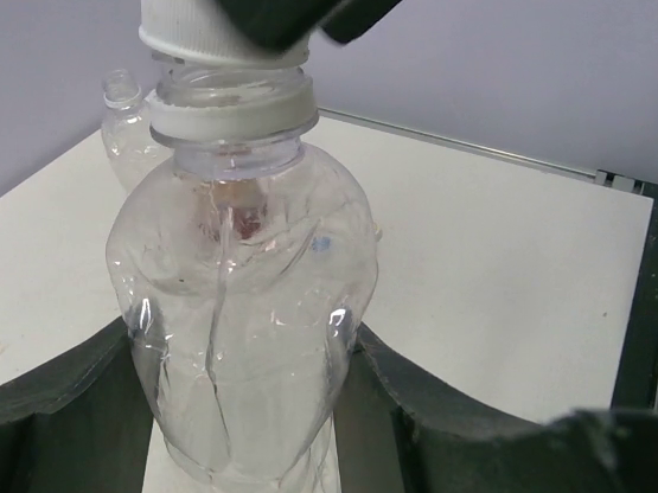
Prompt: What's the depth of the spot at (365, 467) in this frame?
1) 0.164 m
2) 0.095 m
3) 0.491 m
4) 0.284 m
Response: 2

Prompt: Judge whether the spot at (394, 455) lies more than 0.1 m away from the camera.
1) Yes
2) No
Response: 2

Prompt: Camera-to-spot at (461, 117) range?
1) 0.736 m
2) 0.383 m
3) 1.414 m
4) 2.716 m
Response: 1

